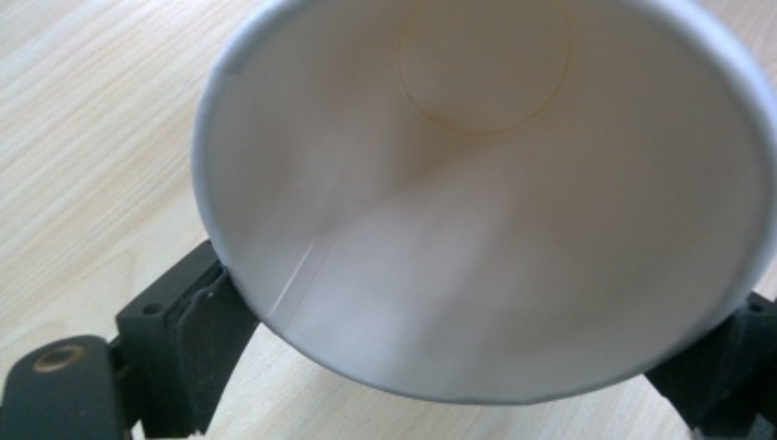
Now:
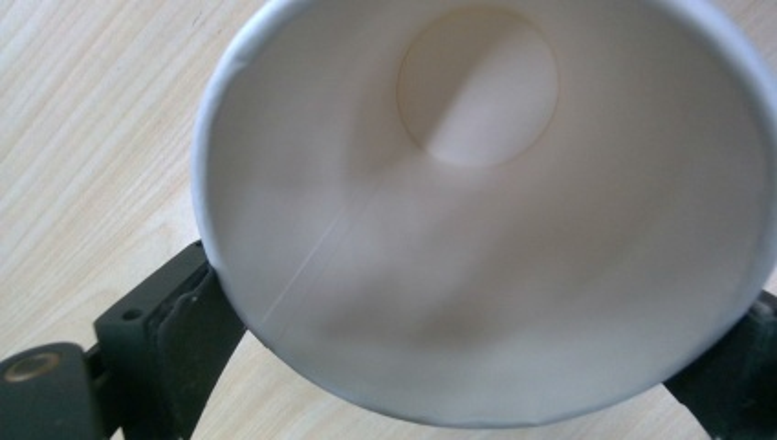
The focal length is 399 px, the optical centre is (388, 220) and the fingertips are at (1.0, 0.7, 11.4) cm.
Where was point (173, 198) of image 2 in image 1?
[143, 224]
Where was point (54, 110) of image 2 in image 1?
[41, 151]
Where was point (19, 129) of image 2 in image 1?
[3, 164]
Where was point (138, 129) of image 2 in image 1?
[119, 165]
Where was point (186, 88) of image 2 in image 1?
[171, 131]
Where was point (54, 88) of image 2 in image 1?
[45, 133]
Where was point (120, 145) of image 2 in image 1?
[98, 179]
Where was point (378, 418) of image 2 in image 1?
out of view
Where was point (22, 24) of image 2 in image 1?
[21, 92]
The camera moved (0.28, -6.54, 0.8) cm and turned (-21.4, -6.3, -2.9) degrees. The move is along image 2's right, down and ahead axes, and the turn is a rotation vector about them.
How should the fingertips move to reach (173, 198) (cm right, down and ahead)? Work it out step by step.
In image 1: (143, 224)
Lens distortion: small
Without the rotation = (143, 224) rotated by (21.4, 6.3, 2.9) degrees = (189, 61)
Disparity in y = 61 - 198 = -137 px
Pixels from centre = 61 - 220 = -159 px
Depth = (focal length · move down - pixels from centre · move ahead) / disparity = (399 · (-6.54) - (-159) · 0.8) / (-137) = (-2609.46 - (-127.2)) / (-137) = -2482.26 / (-137) = 18.1 cm
Right of the camera = (x - centre x) · depth / focal length = (173 - 388) · 18.1 / 399 = -9.8 cm
Down from the camera = (y - centre y) · depth / focal length = (198 - 220) · 18.1 / 399 = -1.0 cm
Offset = (right, down, depth) - fingertips = (-9.8, -1.0, 18.1) - (1.0, 0.7, 11.4) = (-10.8, -1.7, 6.7) cm
Between the fingers? no
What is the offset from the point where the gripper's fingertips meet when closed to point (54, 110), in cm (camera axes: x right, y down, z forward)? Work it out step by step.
In image 1: (41, 151)
Lens distortion: small
Without the rotation = (41, 151) rotated by (21.4, 6.3, 2.9) degrees = (75, -25)
Disparity in y = -25 - 110 = -135 px
Pixels from centre = -25 - 220 = -245 px
Depth = (focal length · move down - pixels from centre · move ahead) / disparity = (399 · (-6.54) - (-245) · 0.8) / (-135) = (-2609.46 - (-196)) / (-135) = -2413.46 / (-135) = 17.9 cm
Right of the camera ≈ -15.2 cm
Down from the camera ≈ -5.0 cm
Offset = (right, down, depth) - fingertips = (-15.2, -5.0, 17.9) - (1.0, 0.7, 11.4) = (-16.2, -5.7, 6.5) cm
Between the fingers? no
